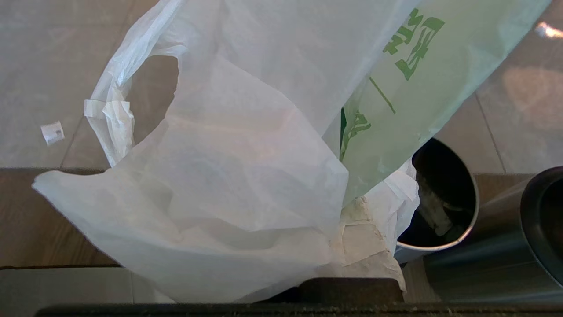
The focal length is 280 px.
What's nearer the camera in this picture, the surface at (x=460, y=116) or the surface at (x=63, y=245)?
The surface at (x=63, y=245)

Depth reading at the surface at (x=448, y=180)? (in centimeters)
45.2 cm

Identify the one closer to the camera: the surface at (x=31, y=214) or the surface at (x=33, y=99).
The surface at (x=31, y=214)

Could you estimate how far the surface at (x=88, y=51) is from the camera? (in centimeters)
100.2 cm

